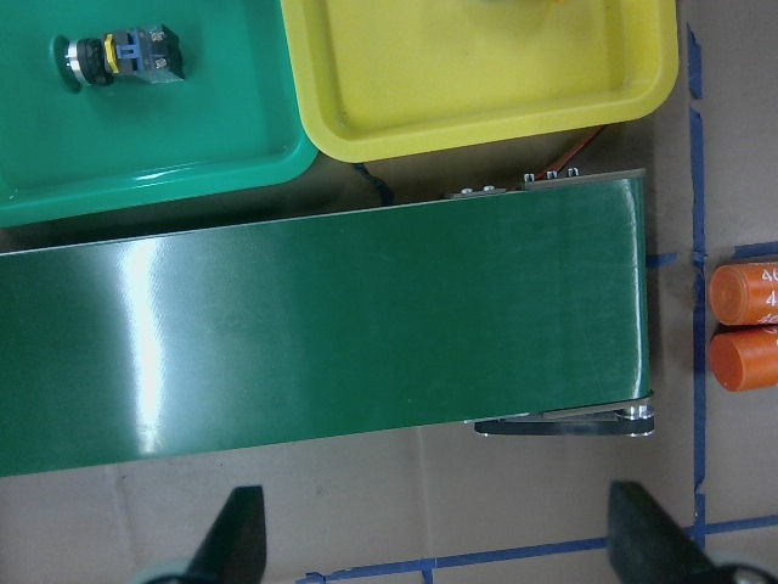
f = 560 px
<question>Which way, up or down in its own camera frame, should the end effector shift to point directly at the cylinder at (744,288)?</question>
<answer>up</answer>
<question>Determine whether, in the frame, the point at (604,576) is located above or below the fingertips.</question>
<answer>below</answer>
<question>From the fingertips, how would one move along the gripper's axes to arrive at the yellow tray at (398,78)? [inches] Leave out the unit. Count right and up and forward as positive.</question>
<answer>[-0.3, 7.4, 10.4]</answer>
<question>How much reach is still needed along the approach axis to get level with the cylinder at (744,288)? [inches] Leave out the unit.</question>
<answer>10.0</answer>
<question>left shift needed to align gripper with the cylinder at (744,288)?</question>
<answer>no</answer>
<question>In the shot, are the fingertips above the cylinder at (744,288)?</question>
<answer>no</answer>
